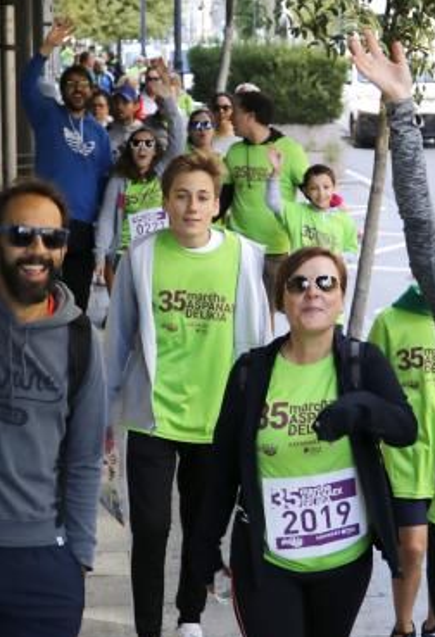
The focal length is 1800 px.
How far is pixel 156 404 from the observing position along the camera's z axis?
6.13 m

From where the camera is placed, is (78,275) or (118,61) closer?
(78,275)

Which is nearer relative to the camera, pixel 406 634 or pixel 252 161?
pixel 406 634

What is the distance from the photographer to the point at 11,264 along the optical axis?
4360 millimetres

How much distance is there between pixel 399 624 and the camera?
637 cm

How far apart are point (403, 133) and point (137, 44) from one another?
238 feet

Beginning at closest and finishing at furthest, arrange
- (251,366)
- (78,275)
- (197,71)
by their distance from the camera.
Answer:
1. (251,366)
2. (78,275)
3. (197,71)

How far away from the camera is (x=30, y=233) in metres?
4.36

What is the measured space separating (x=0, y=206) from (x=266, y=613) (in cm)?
125

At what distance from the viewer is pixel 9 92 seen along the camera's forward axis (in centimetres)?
1264

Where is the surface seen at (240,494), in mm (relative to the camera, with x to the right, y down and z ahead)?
(62, 472, 4807)

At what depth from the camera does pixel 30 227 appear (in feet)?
14.3

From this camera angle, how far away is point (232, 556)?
15.8 feet

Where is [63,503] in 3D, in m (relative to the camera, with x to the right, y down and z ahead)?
(-0.38, 0.45, 4.42)

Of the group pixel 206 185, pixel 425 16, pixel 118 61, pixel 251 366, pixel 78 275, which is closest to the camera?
pixel 251 366

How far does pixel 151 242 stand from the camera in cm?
623

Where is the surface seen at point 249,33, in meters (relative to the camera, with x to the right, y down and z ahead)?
(0.68, -6.03, 38.29)

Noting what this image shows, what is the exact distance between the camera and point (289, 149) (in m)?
11.2

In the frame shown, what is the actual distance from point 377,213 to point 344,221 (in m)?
0.22

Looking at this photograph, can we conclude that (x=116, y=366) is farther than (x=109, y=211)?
No

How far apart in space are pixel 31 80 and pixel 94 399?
776 centimetres

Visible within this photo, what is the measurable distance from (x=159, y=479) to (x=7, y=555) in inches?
74.1

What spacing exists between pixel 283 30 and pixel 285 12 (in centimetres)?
83
